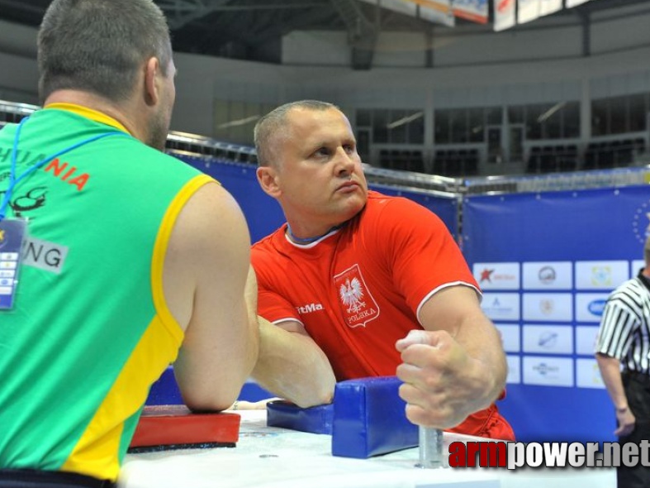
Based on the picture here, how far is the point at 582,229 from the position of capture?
5.57 metres

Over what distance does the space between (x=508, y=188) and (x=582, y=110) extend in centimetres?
1234

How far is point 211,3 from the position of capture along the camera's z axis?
16.0 metres

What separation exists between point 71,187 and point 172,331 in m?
0.24

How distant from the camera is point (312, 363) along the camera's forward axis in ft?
4.76

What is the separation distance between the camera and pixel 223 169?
4349 millimetres

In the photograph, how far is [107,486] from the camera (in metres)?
0.99

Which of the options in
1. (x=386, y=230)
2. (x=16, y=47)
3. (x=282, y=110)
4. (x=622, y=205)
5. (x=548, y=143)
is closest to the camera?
(x=386, y=230)

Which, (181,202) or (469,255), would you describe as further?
(469,255)

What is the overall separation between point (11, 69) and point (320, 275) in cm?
1418

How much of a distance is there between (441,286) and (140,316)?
71cm

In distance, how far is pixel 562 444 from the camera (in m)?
1.07

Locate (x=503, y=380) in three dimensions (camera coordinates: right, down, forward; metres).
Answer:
(0.27, 0.21, 1.13)

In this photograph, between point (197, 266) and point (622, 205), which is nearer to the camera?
point (197, 266)

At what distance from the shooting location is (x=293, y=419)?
1414mm

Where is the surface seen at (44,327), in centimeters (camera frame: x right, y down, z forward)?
(-36, 11, 95)

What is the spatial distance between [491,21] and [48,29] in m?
17.5

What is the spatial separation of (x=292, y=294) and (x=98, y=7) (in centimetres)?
104

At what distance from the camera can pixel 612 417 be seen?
5.36 meters

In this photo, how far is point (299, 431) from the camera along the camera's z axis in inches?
54.8

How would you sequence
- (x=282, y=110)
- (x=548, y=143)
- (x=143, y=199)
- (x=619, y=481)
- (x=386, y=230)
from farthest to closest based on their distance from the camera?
(x=548, y=143), (x=619, y=481), (x=282, y=110), (x=386, y=230), (x=143, y=199)

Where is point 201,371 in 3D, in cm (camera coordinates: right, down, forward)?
(-19, 19, 113)

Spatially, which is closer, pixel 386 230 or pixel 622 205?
pixel 386 230
